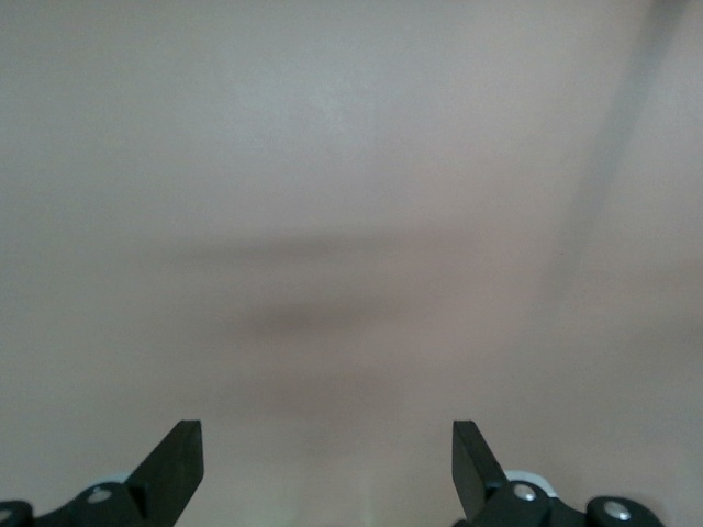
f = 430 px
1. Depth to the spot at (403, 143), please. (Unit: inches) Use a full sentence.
The spot at (403, 143) sits 22.1 in from the camera.
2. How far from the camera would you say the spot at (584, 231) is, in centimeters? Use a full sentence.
From the viewpoint of this photo, the spot at (584, 231) is 61.5 cm away.
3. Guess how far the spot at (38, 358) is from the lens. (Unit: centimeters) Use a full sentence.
In camera coordinates, the spot at (38, 358) has a depth of 59.8 cm.
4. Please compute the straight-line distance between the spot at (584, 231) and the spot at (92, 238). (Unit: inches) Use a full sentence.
The estimated distance from the spot at (92, 238) to the spot at (584, 231) is 26.9 in.
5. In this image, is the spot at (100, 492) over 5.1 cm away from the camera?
yes
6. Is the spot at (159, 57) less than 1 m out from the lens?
yes
